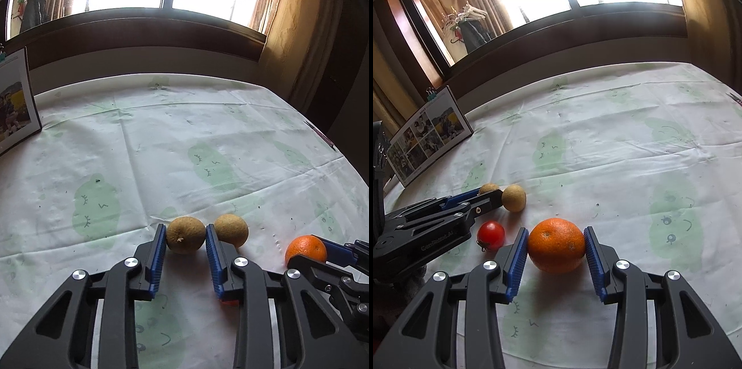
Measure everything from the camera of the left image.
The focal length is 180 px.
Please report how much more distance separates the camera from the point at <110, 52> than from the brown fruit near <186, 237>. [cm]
around 30.8 centimeters
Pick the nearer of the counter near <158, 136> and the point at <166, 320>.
the point at <166, 320>
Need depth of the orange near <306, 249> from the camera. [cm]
around 10.2 centimeters
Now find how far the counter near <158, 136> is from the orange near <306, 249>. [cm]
around 19.2 centimeters
